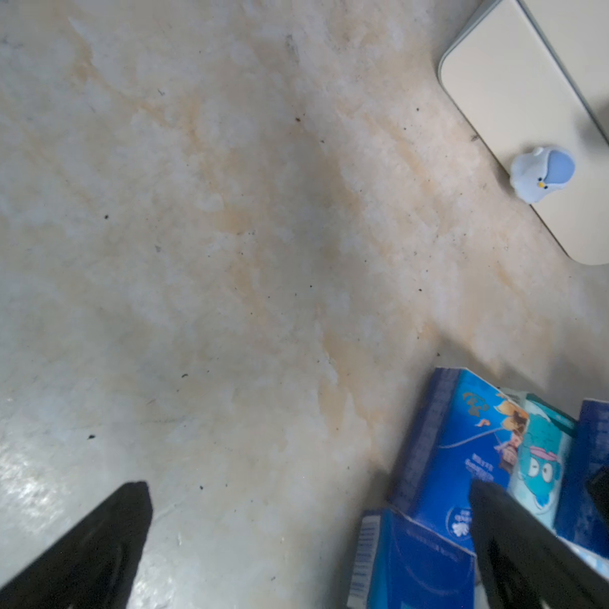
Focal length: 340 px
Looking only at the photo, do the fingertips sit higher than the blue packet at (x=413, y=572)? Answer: yes
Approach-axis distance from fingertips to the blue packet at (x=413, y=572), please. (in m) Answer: 0.021 meters
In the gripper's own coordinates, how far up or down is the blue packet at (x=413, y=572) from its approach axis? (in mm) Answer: down 76 millimeters
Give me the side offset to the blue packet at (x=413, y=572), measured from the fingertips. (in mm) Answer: right 43 millimeters
